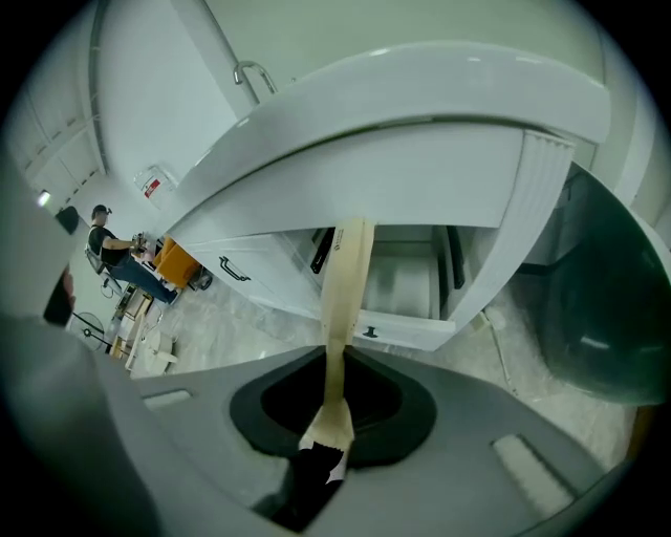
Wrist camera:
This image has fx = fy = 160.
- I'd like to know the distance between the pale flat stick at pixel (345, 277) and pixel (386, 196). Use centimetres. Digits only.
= 8.0
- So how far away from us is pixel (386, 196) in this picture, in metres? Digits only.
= 0.130
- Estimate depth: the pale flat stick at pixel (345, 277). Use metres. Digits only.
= 0.120
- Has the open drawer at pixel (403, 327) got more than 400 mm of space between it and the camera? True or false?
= False.
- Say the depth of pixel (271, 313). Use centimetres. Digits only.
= 100.5
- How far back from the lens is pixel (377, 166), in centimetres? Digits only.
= 10.9
